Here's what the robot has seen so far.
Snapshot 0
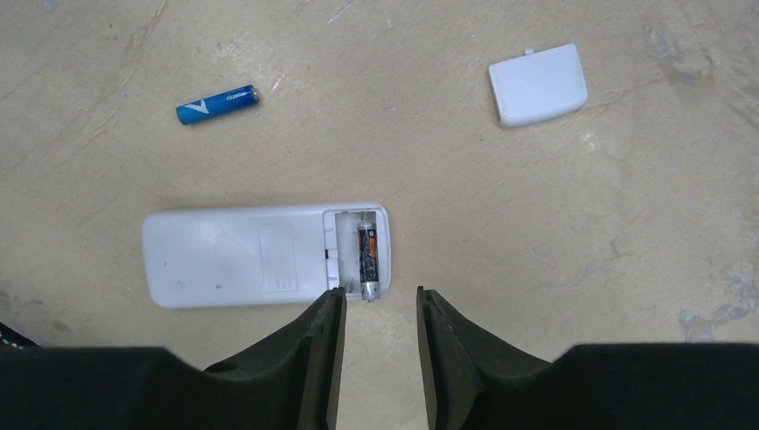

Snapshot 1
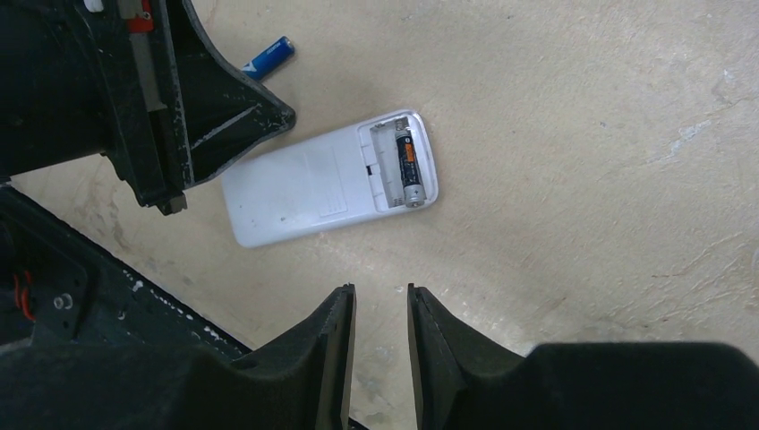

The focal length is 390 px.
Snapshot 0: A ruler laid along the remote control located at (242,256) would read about five inches.
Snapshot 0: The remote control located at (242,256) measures two inches across.
